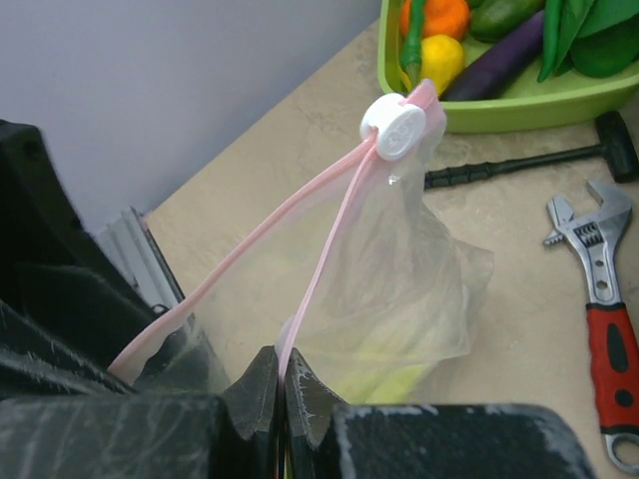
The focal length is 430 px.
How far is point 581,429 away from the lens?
37.9cm

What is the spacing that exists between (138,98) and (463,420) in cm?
60.5

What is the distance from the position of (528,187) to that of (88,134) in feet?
1.748

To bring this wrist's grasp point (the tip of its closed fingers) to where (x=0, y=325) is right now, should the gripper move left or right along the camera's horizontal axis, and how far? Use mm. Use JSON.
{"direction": "left", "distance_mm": 80}

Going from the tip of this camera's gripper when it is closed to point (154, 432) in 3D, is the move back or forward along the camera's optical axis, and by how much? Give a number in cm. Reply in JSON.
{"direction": "back", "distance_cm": 11.4}

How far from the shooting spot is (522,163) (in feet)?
1.562

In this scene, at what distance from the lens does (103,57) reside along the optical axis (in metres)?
0.491

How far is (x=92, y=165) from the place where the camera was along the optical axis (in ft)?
1.885

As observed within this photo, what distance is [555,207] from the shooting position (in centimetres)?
44.6

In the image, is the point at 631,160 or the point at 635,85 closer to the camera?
the point at 635,85

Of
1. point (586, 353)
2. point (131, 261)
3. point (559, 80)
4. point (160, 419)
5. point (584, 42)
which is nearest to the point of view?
point (160, 419)

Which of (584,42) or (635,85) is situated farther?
(584,42)

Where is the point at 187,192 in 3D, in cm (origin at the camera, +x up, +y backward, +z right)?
(7.1, -63.8, -19.9)

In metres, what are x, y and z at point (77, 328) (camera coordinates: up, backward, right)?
(-0.035, -0.160, -0.094)

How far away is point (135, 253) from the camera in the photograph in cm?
61.9

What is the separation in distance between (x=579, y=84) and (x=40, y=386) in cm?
56.9

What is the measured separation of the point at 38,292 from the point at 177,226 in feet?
1.566

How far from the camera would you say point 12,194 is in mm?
142

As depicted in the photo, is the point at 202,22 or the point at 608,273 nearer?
the point at 608,273

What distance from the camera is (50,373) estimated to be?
4.98 inches

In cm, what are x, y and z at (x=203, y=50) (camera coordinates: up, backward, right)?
(24.7, -55.7, -15.3)

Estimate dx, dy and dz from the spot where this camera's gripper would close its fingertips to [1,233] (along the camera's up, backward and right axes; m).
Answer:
(0.040, -0.001, -0.101)

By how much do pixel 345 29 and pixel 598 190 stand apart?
41.7 centimetres

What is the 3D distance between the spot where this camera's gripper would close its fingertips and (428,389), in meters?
0.325

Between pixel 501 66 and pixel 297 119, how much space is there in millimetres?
267

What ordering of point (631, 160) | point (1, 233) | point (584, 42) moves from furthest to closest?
point (584, 42)
point (631, 160)
point (1, 233)

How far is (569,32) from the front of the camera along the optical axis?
0.470m
